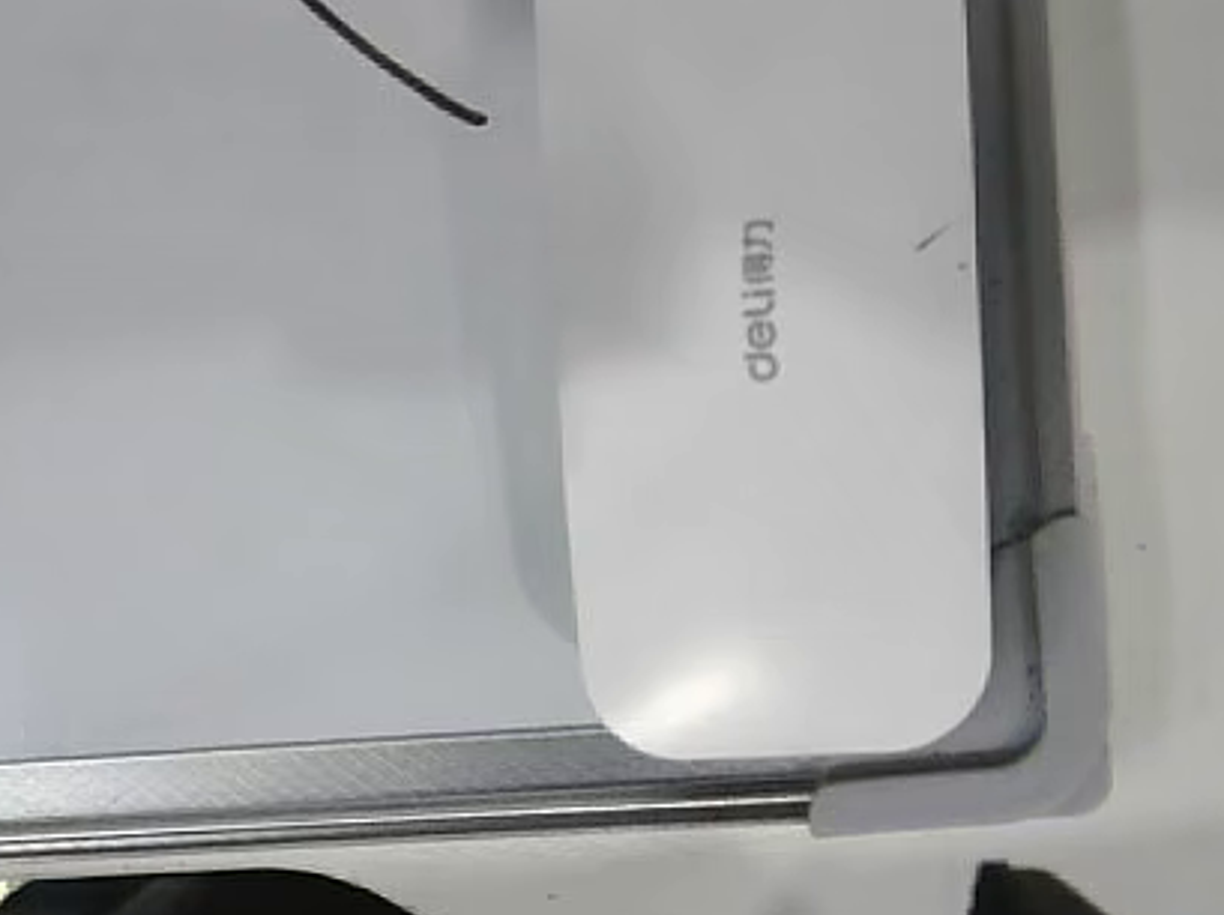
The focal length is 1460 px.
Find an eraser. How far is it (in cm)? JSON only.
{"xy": [791, 384], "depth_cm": 20.6}
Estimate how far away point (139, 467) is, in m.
0.257
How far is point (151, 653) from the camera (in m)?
0.259
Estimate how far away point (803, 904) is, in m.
0.257
